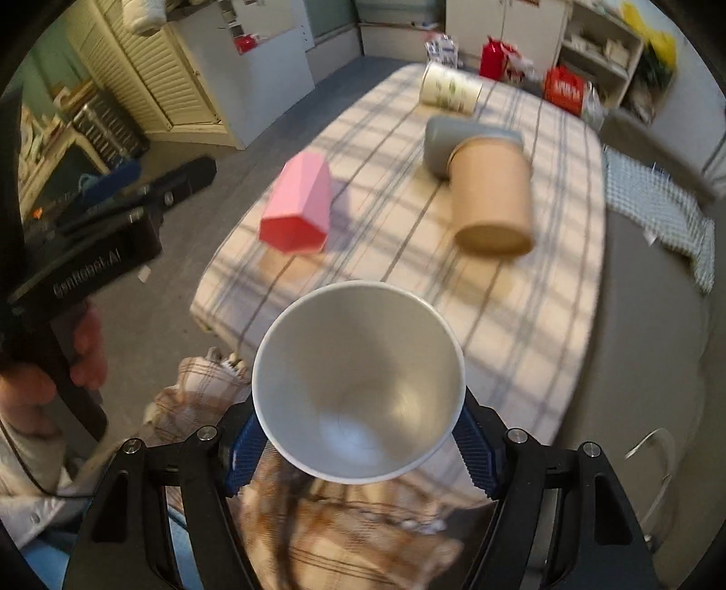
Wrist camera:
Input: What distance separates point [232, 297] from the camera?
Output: 266 millimeters
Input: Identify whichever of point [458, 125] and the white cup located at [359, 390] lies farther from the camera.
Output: point [458, 125]
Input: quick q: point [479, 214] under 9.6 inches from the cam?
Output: yes
